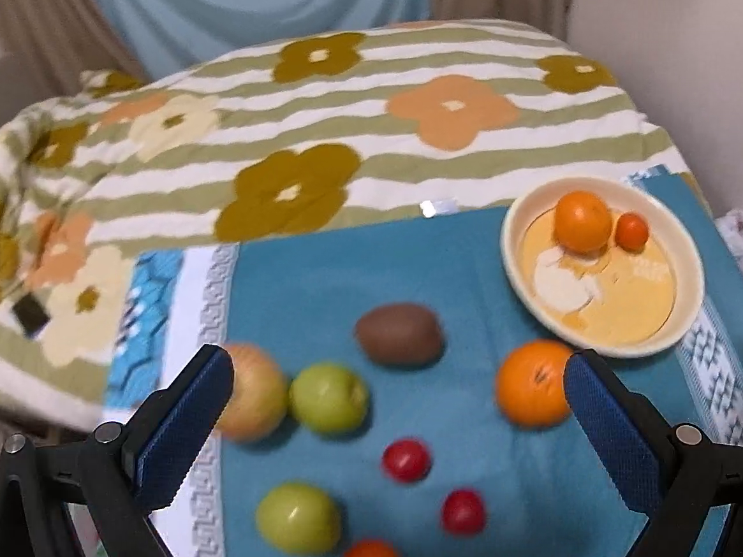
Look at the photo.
Q1. how far away is the brown kiwi from the camera in this shot
(Unit: centimeters)
A1. It's about 27.7 cm away.

Q2. Work out how far the brown kiwi at (398, 333) is from the yellowish apple at (257, 400). (Unit: centimeters)
A2. About 11.0 cm apart.

Q3. Say how far the small mandarin at (631, 231) is from the cream plate at (691, 287). (Unit: centimeters)
A3. 8.1 cm or so.

Q4. Any idea how wide the brown kiwi is? (Unit: centimeters)
A4. About 6.8 cm across.

Q5. Which one's nearer, the yellowish apple or the cream plate?
A5. The yellowish apple.

